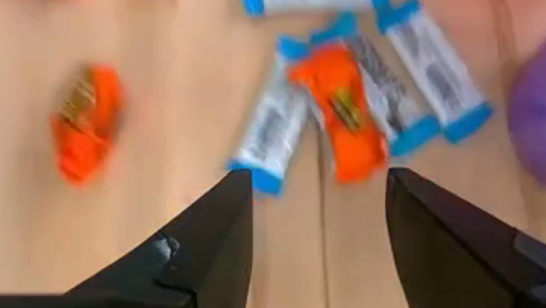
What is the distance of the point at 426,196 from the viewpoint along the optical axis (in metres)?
0.091

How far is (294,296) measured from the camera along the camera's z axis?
0.953 ft

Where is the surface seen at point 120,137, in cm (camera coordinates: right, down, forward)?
(-9.5, -1.1, 31.0)

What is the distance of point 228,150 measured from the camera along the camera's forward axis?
0.305 metres

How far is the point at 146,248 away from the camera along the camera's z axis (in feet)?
0.232

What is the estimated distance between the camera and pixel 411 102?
0.299 meters

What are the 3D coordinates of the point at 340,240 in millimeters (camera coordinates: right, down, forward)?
(40, 50, 294)

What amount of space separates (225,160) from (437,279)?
0.229 meters

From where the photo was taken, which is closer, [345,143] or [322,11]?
[345,143]

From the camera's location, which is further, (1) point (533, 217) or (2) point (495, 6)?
(2) point (495, 6)

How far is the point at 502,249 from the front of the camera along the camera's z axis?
71mm

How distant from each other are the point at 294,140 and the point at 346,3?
9.4 cm

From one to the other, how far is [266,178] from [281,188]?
0.49 inches

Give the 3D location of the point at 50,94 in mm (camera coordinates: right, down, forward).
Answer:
(-142, -38, 317)

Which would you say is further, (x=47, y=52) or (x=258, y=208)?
(x=47, y=52)

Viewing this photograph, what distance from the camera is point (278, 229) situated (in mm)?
297

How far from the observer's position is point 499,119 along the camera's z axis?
30.1 centimetres

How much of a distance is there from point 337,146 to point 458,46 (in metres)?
0.107

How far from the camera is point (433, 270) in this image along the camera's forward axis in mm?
85

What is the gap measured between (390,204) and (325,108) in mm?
189

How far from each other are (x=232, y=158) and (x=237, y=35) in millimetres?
80
